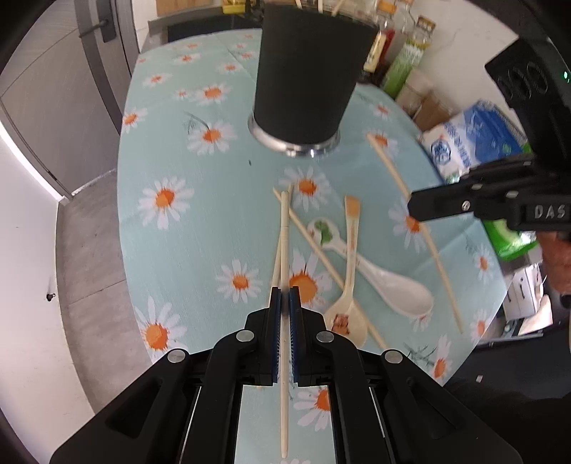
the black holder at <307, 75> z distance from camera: 0.152 m
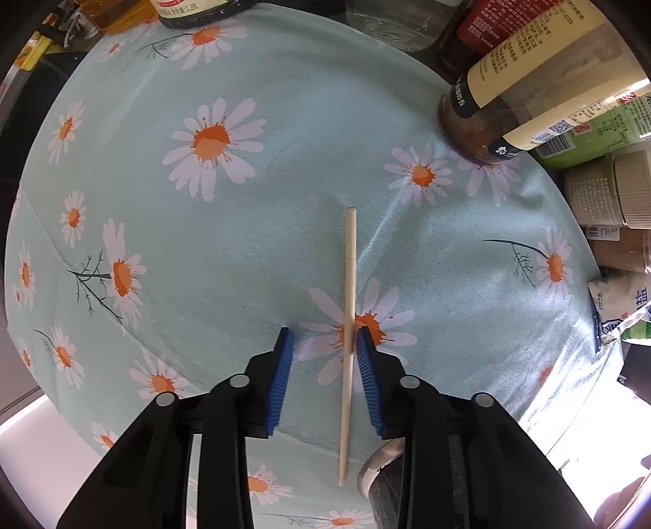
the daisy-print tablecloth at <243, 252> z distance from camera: 0.117 m
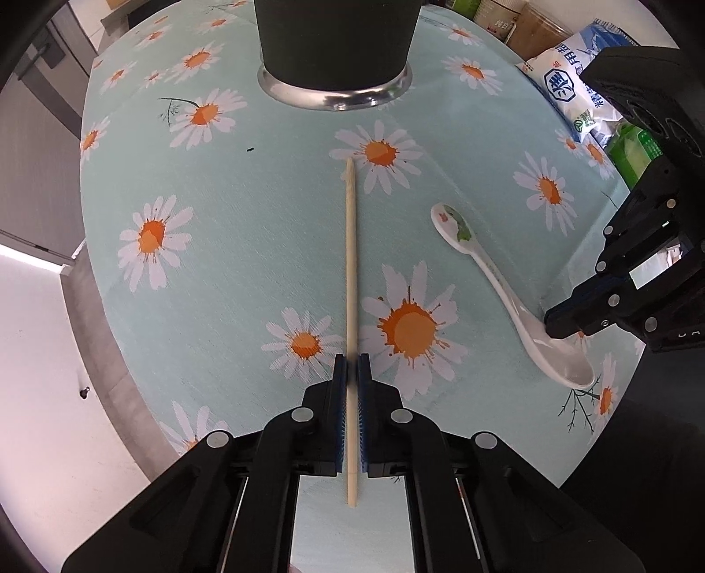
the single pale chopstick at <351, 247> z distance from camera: 0.137 m
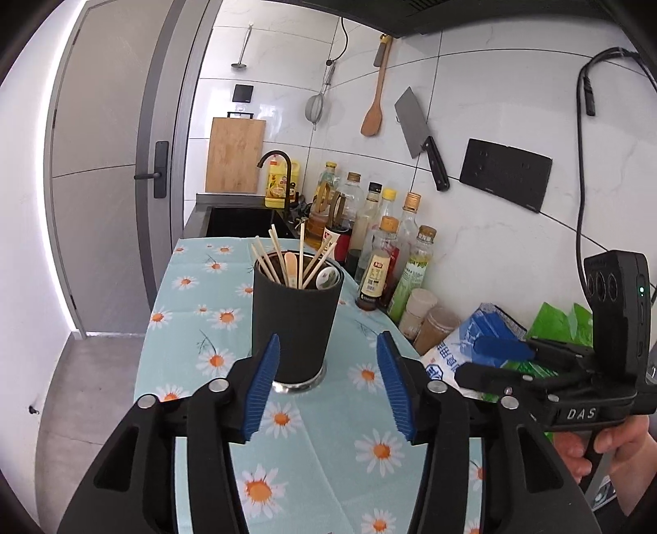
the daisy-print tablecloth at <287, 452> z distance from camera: 0.238 m
